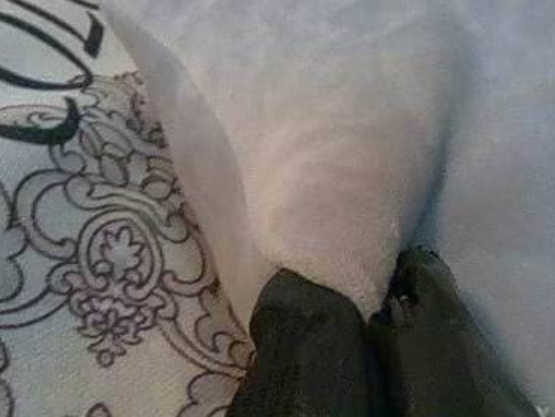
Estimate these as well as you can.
> I'm checking: the spot at (x=387, y=3) further than 6.3cm from the camera? Format: JSON
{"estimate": true}
> closer one? the spot at (x=459, y=170) / the spot at (x=278, y=6)
Format: JSON
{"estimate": "spot at (x=459, y=170)"}
> Any idea how far the spot at (x=483, y=135) is from the spot at (x=459, y=170) in centimetres? A rough figure will do. Format: JSON
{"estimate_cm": 1}
> the depth at the spot at (x=35, y=111) in centimetres? A rough figure will do. Format: JSON
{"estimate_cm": 20}
> If you stretched a string from the spot at (x=251, y=117) straight to the spot at (x=35, y=111), how long would it be in centimetres? A rough figure will do. Format: JSON
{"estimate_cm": 9}
> The spot at (x=483, y=135) is how far from the camera in centimetres? A rough figure will do. Format: JSON
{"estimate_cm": 12}
